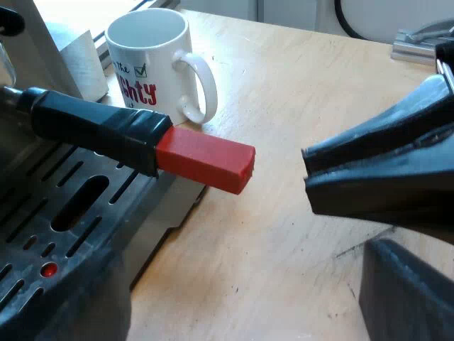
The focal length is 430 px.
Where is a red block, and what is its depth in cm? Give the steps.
Position in the image: (206, 160)
Edges: (157, 146), (252, 172)
Size in the image = sqrt((252 - 157)^2 + (172 - 146)^2) = 98 px
Actual size: about 4.8 cm
Distance = focal length * actual size / size in the image = 430 * 4.8 / 98 = 21.1 cm
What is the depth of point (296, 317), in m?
0.308
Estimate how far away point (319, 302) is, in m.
0.314
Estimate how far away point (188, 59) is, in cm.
39.9
